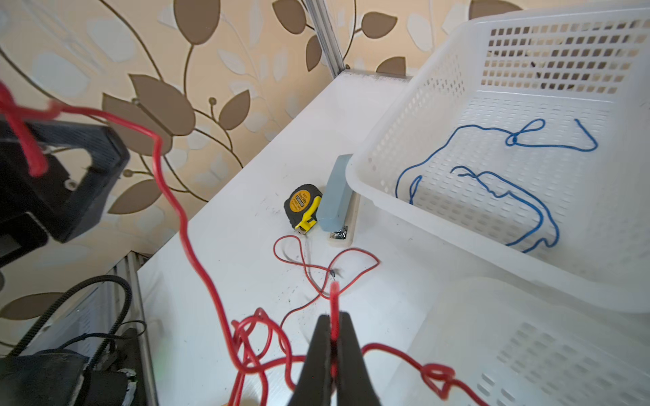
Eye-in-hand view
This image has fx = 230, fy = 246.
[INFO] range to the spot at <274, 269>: 0.37 m.
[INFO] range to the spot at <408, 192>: 0.35 m.
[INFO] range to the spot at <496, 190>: 0.31 m.
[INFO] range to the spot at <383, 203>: 0.24 m.
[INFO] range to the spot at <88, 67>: 0.40 m.
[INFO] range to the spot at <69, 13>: 0.36 m.
